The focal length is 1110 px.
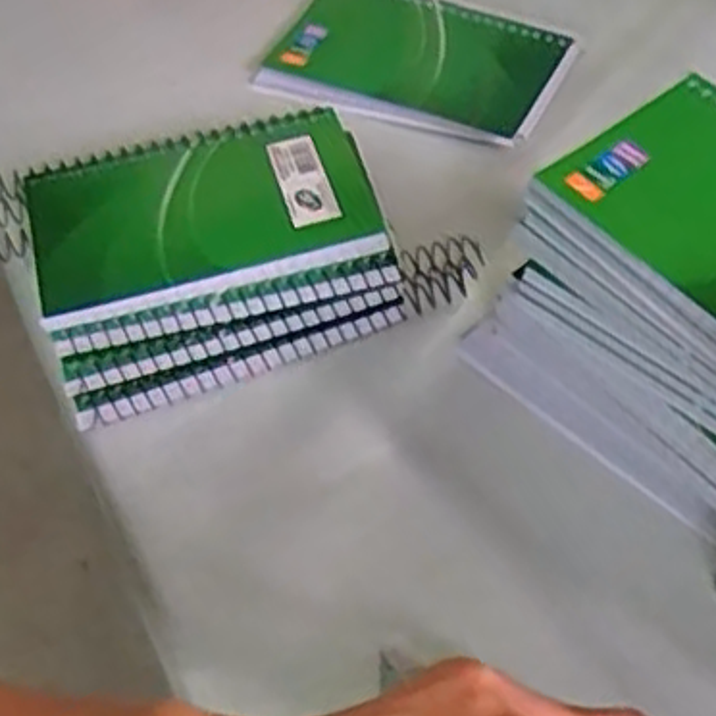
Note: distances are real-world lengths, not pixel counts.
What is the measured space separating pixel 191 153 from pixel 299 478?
0.150 m

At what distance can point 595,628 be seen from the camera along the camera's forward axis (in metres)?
0.363

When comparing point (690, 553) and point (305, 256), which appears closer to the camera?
point (690, 553)

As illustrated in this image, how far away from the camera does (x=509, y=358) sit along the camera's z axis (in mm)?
421

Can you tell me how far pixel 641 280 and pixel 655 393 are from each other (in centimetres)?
4.3

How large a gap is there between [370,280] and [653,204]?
117mm

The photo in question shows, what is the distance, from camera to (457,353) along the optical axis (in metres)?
0.427

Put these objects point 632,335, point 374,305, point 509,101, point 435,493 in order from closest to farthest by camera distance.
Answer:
1. point 632,335
2. point 435,493
3. point 374,305
4. point 509,101

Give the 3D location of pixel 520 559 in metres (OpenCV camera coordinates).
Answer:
(0.055, 0.068, 0.378)

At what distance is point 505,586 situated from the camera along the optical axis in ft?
1.221

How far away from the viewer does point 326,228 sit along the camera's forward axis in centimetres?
42.6

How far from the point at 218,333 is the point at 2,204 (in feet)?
0.385

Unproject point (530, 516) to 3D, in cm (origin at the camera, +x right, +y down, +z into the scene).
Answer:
(6.0, 5.4, 38.6)

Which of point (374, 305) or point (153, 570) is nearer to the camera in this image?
point (153, 570)

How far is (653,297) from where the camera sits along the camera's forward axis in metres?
0.339

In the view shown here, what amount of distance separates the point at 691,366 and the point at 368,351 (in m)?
0.139

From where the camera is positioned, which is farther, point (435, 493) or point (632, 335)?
point (435, 493)

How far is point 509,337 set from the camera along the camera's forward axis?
1.396 feet

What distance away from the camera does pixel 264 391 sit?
0.423m

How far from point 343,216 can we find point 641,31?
8.17 inches

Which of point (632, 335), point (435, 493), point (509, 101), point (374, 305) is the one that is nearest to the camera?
point (632, 335)

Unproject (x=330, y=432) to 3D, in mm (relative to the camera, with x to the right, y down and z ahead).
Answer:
(-10, 27, 407)

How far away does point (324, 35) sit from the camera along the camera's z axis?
1.780 feet
